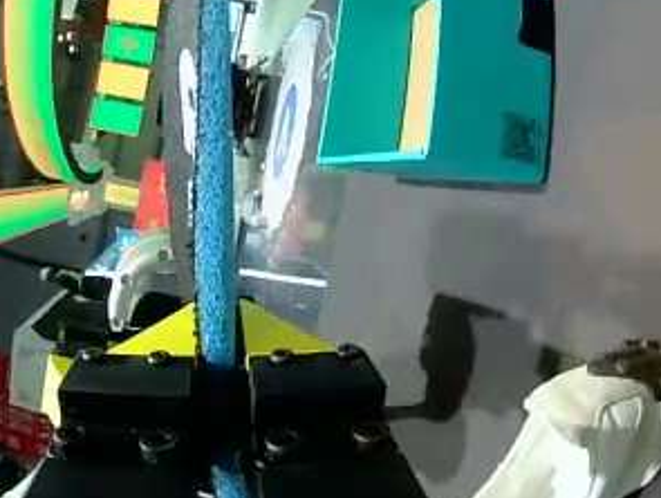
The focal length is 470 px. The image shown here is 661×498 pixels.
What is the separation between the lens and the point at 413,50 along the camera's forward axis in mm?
737

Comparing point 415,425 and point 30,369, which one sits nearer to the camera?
point 415,425

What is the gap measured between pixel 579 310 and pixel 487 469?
18.5cm

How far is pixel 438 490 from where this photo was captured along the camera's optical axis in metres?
0.50

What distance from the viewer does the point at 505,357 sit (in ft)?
1.50

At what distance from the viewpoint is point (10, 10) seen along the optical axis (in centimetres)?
525.1

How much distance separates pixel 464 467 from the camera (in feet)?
1.54

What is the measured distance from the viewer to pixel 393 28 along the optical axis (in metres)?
0.73

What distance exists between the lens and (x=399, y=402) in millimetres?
646

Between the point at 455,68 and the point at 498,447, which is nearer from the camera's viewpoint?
the point at 455,68

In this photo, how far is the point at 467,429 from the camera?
1.590 feet

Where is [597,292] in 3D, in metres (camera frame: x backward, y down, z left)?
(-0.352, 0.049, -0.223)

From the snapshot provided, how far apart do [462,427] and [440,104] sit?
1.128ft

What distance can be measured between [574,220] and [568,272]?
44 mm

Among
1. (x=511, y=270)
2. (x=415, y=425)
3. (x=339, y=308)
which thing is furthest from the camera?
(x=339, y=308)

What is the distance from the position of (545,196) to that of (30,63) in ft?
25.41

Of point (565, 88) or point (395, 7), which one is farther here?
point (395, 7)

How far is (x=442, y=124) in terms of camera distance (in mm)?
385

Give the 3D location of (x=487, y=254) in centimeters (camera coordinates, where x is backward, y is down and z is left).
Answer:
(-51.6, 1.3, -17.6)

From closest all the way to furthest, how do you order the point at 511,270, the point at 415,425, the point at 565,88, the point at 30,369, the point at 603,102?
1. the point at 603,102
2. the point at 565,88
3. the point at 511,270
4. the point at 415,425
5. the point at 30,369

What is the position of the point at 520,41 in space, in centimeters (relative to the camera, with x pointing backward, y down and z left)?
(-40.0, -18.2, -19.2)

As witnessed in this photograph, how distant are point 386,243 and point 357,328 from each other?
0.548 feet

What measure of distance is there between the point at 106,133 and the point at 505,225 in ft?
27.16
